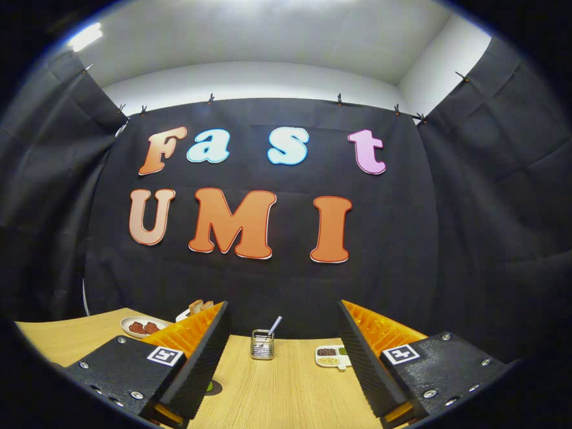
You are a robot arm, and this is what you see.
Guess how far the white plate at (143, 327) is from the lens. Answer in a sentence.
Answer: From the viewpoint of this photo, the white plate at (143, 327) is 52.2cm away.
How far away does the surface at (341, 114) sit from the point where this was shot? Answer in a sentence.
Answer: The surface at (341, 114) is at a depth of 94.7cm.
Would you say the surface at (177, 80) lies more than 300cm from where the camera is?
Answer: no
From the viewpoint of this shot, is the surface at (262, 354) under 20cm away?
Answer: no
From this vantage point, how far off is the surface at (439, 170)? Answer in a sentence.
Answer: The image puts the surface at (439, 170) at a depth of 81.4cm.
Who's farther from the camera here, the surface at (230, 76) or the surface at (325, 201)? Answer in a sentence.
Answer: Out of the surface at (230, 76) and the surface at (325, 201), the one further from the camera is the surface at (230, 76).
